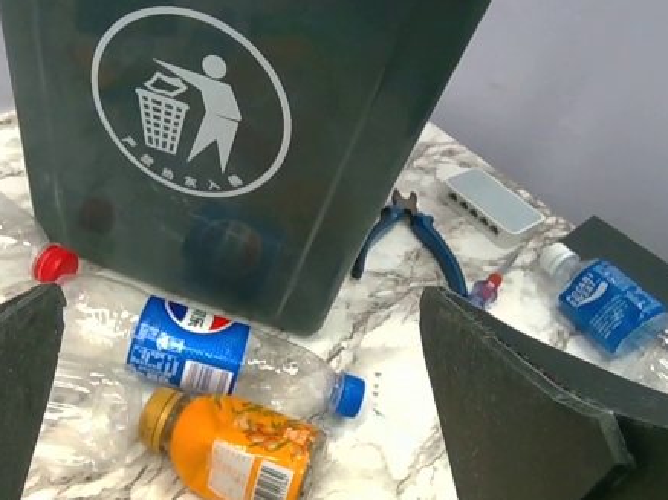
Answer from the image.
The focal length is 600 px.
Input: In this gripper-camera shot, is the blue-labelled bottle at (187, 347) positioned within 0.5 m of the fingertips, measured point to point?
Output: yes
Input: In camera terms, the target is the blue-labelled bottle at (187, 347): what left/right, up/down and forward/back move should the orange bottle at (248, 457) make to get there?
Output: 0.044 m left, 0.053 m up, 0.059 m forward
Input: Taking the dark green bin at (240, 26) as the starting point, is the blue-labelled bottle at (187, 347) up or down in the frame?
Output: down
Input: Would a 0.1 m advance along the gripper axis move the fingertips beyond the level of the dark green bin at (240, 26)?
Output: no
